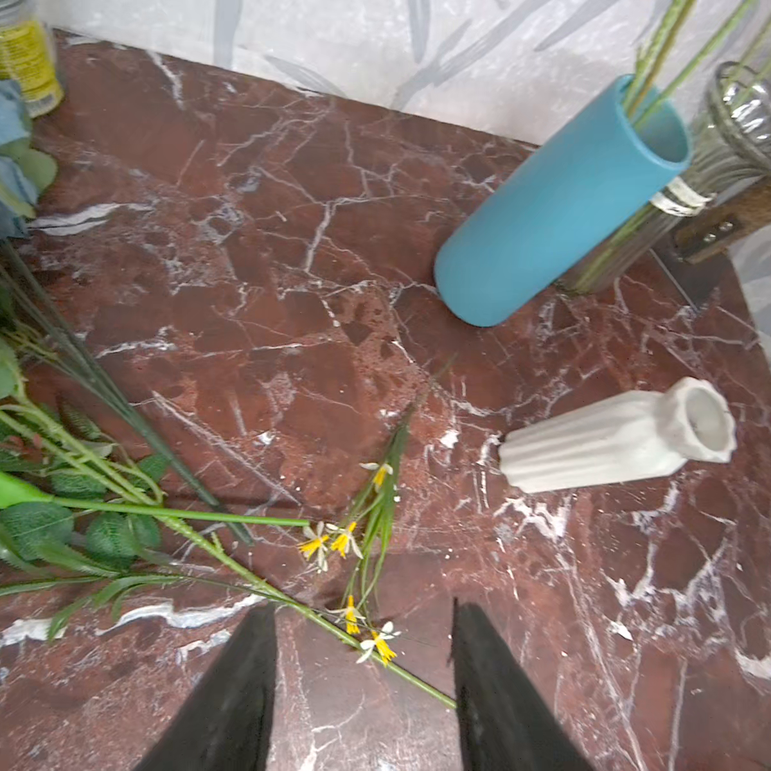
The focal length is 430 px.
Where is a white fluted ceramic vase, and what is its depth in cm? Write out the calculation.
Pixel: (611, 437)
Opposite edges: (500, 467), (731, 414)
Apparent size = √((731 − 500)² + (467 − 414)²) = 237 px
Real size ≈ 18.1 cm
Distance = focal length × real size / apparent size = 430 × 18.1 / 237 = 32.8 cm
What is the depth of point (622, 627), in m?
0.42
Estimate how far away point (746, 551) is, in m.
0.52
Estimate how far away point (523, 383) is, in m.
0.47
